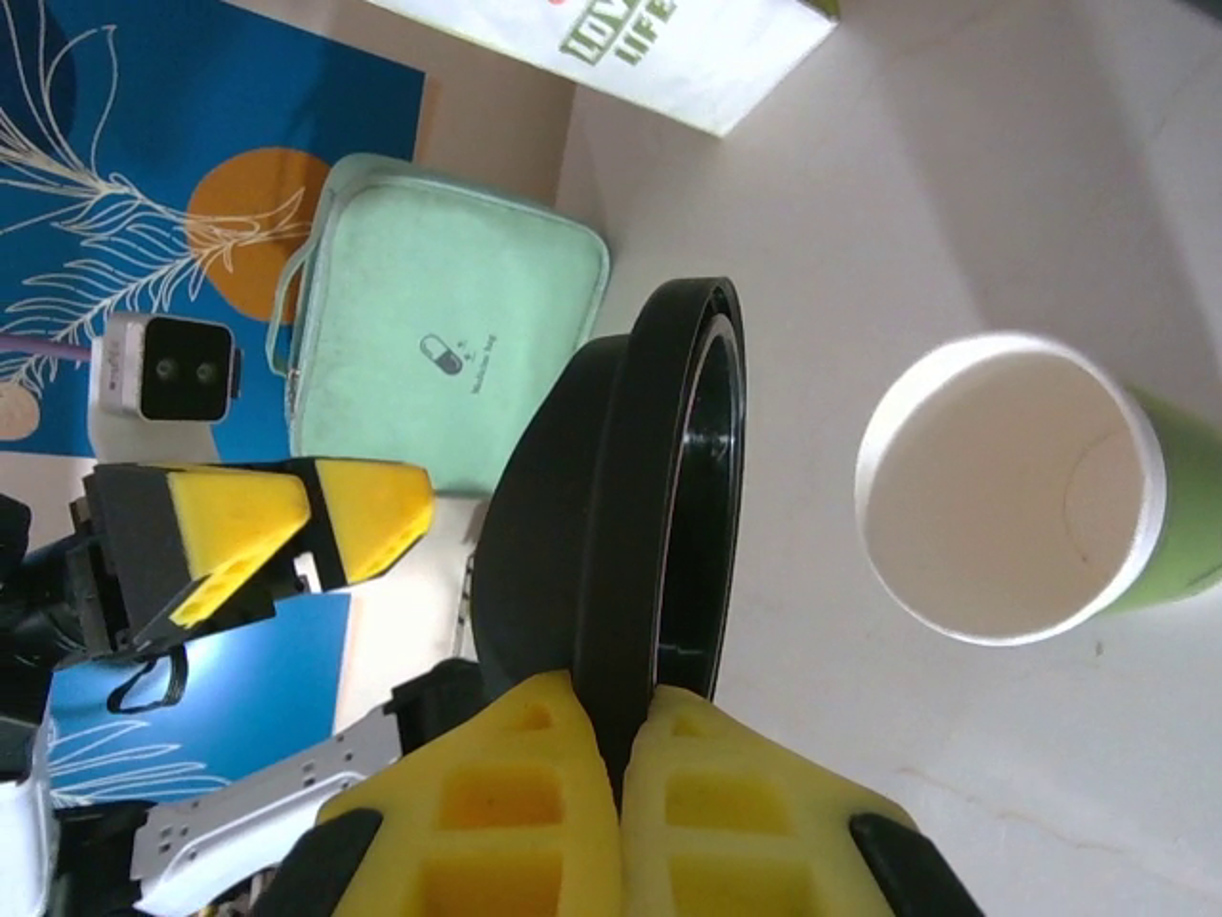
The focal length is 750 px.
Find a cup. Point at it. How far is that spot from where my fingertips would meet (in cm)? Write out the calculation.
Where the fingertips would meet: pixel (618, 727), depth ≈ 9.4 cm
Cup: pixel (1037, 495), depth ≈ 29.1 cm
Forward = object depth − fingertip depth = 29.1 − 9.4 = 19.7 cm
Right of the fingertips ≈ 16.7 cm
Down from the fingertips ≈ -1.9 cm
Total distance = √(forward² + right² + down²) = √(19.7² + 16.7² + (-1.9)²) = 25.9 cm
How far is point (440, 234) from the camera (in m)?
0.550
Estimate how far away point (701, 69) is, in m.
0.452
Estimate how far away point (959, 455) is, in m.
0.261
